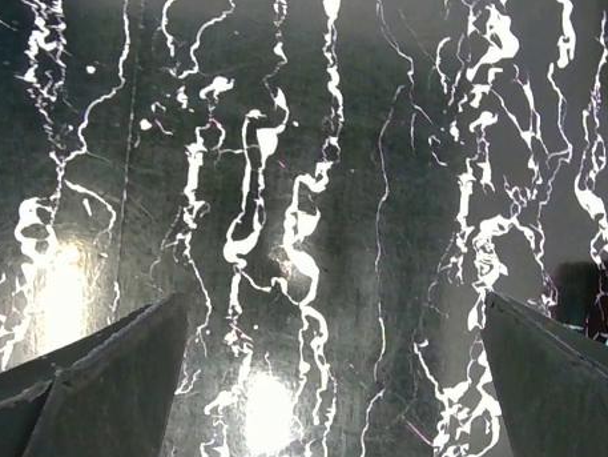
From the camera, how far is point (x=512, y=89) (millimetres)? Tell me briefly.
Answer:
375 millimeters from the camera.
What is the Euclidean distance between point (x=490, y=171) and point (x=512, y=89) (millimetres)? Tell me briefly.
Answer:
63 millimeters
For this image, determine the depth of point (x=15, y=228). In millimetres, please. Tell me briefly.
Answer:
About 340 millimeters.
how far between point (x=15, y=228) and point (x=492, y=123)
In millimetres, please. Tell me briefly.
Answer:
Best guess: 331 millimeters.
Please verify whether the lens is less than 430 millimeters from point (x=15, y=108). Yes or no?
Answer:
Yes
From where this photo was taken, how far away is point (x=378, y=300) (millimetres)? Tell me briefly.
Answer:
Depth: 362 millimeters.
